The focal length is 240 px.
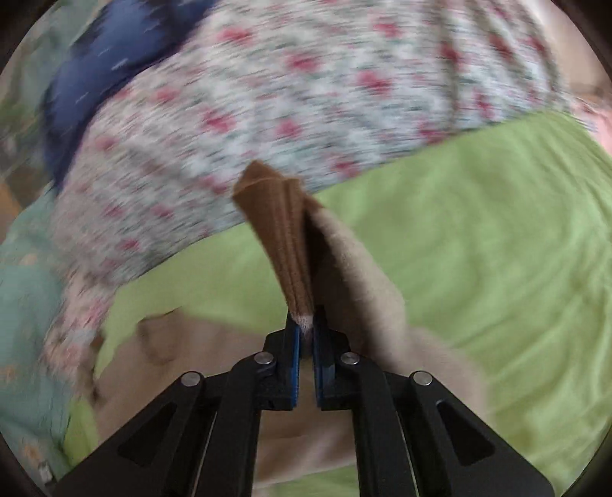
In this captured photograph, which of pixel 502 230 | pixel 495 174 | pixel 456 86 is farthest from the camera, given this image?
pixel 456 86

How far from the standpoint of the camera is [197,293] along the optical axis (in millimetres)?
356

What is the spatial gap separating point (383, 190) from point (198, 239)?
1.139 ft

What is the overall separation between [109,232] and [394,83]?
0.614 m

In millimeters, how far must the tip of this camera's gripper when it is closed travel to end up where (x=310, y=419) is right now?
72

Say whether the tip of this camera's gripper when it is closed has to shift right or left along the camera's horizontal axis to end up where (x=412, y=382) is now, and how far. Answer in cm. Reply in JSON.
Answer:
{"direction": "right", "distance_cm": 3.3}

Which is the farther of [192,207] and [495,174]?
[192,207]

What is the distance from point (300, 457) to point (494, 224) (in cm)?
26.0

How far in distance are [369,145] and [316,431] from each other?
345 millimetres

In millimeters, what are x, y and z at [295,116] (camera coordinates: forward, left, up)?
(288, 13, 193)

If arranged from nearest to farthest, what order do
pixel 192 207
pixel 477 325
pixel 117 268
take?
1. pixel 477 325
2. pixel 192 207
3. pixel 117 268

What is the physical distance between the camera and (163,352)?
0.317 m

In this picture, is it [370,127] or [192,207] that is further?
[192,207]

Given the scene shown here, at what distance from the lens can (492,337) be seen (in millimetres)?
136

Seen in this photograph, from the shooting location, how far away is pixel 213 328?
0.294m

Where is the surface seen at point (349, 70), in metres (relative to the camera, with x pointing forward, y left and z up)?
(0.248, -0.062, 0.252)

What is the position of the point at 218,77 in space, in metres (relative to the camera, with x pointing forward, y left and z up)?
(0.249, 0.121, 0.251)

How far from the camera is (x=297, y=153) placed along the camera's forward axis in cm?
32.5

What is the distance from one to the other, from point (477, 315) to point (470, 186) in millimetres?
148

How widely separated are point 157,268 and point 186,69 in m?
0.410

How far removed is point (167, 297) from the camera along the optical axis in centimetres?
38.8

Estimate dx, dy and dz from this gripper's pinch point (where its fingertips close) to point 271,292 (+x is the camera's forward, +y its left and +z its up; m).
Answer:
(0.158, 0.041, -0.010)

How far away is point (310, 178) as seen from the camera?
353mm

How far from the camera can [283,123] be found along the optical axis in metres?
0.294

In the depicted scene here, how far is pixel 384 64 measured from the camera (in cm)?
23.6

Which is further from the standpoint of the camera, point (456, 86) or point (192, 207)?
point (192, 207)

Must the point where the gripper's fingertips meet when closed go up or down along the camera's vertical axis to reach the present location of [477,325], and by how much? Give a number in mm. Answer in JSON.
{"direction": "down", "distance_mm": 21}
